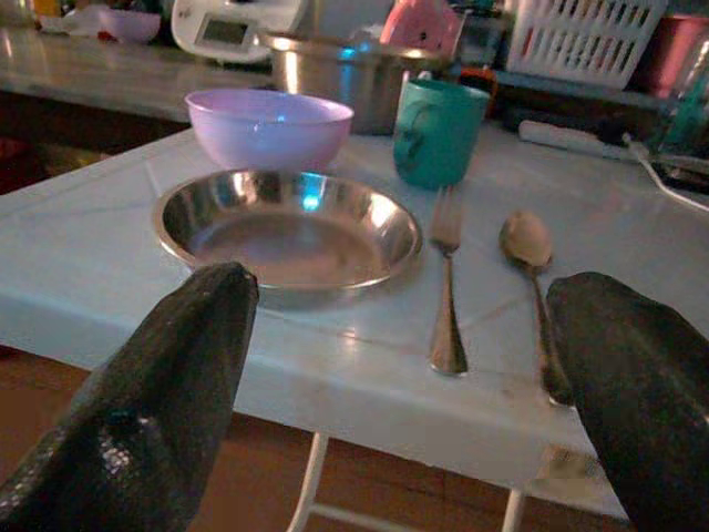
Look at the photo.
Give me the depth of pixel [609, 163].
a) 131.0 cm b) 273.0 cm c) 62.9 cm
c

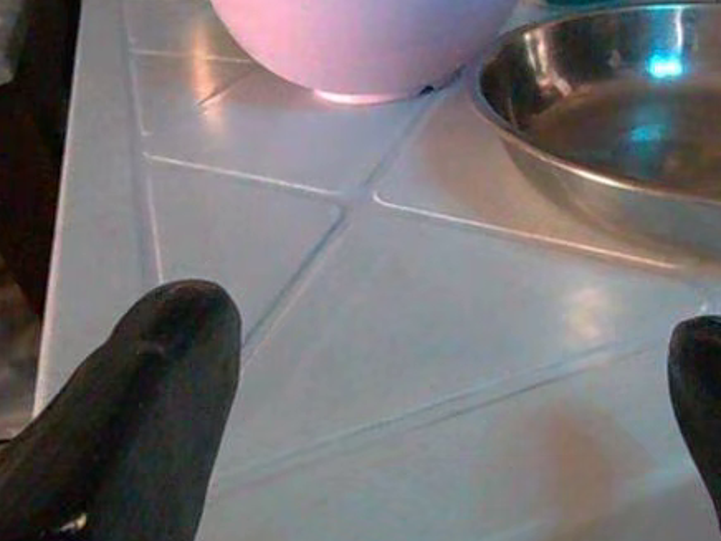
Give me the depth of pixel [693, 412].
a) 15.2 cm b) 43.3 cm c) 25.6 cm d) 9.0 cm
d

